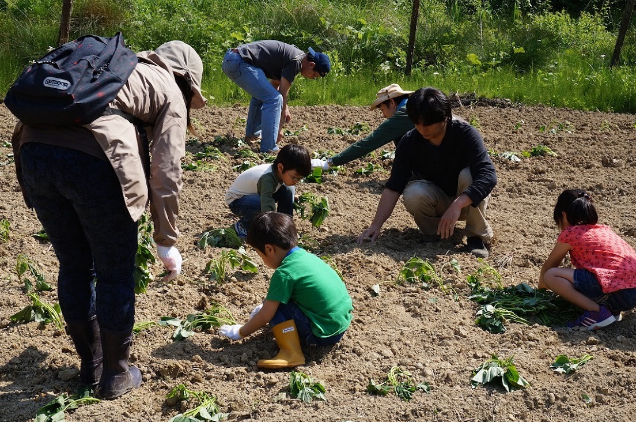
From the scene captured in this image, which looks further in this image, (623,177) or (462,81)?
(462,81)

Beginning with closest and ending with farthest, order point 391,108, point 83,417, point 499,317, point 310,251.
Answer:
point 83,417 < point 499,317 < point 310,251 < point 391,108

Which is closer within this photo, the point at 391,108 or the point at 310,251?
the point at 310,251

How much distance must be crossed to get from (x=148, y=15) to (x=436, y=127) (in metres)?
7.78

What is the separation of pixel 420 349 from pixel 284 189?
175 centimetres

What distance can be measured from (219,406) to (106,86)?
1.60 metres

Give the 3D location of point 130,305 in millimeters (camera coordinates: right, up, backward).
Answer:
(-842, -426, -3168)

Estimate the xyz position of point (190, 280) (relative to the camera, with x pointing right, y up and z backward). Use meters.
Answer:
(-0.84, -0.46, -4.67)

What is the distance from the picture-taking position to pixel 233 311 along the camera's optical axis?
432 cm

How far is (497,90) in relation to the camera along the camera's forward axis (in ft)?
31.7

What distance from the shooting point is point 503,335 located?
4.00 m

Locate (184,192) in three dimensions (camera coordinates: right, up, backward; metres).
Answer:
(-1.19, 0.17, -6.25)

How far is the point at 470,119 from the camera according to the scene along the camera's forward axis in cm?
837

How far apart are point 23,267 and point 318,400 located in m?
2.24

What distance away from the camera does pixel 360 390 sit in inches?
139

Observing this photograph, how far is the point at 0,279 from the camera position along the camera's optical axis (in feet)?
15.2

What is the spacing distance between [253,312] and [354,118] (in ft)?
16.6

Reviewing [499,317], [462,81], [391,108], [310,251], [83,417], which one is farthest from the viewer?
[462,81]

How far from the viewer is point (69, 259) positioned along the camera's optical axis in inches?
123

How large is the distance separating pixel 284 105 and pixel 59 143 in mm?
4712

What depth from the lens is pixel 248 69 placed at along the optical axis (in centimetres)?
719

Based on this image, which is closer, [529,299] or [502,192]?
[529,299]

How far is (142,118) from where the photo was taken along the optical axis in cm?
303
